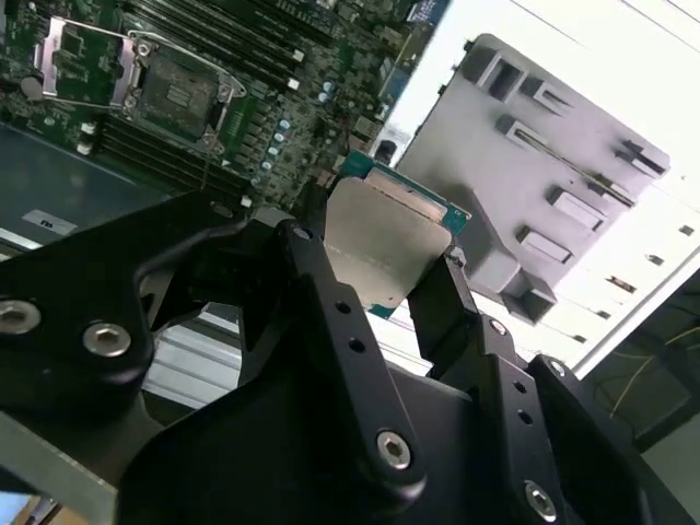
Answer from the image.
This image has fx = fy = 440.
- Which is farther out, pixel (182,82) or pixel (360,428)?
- pixel (182,82)
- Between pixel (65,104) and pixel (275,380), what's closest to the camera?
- pixel (275,380)
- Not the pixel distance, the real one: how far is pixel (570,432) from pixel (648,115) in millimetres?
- 395 mm
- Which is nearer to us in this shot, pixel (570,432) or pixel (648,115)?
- pixel (570,432)
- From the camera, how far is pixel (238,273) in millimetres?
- 106 mm
